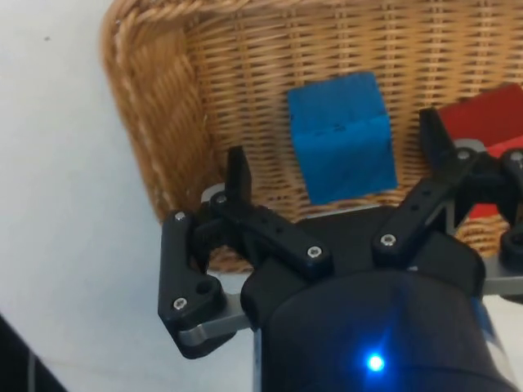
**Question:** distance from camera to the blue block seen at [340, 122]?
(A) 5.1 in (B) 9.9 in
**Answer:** (B)

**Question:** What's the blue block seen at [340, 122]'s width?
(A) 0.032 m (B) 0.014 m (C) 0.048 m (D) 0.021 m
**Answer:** (C)

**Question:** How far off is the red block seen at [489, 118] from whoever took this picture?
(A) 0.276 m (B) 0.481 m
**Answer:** (A)

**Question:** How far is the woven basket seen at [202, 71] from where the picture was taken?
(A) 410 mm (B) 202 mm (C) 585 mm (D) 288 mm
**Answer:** (D)

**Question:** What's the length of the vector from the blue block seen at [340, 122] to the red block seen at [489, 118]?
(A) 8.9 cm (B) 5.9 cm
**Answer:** (A)

